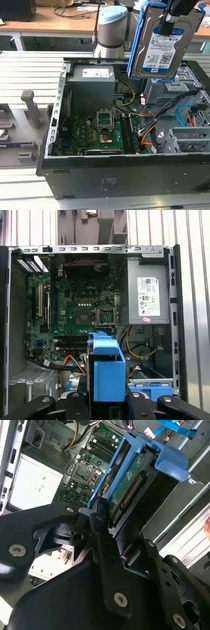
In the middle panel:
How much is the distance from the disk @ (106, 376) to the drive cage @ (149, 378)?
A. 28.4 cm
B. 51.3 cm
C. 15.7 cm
A
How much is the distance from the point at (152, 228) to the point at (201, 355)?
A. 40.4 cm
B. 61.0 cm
A
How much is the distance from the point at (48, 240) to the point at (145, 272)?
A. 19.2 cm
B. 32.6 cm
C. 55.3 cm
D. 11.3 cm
B
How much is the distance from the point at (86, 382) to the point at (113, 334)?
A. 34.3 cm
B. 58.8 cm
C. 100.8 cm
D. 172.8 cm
A
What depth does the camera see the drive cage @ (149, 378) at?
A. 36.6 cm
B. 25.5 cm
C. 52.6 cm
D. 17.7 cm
A
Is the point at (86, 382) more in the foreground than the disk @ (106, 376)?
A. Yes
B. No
B
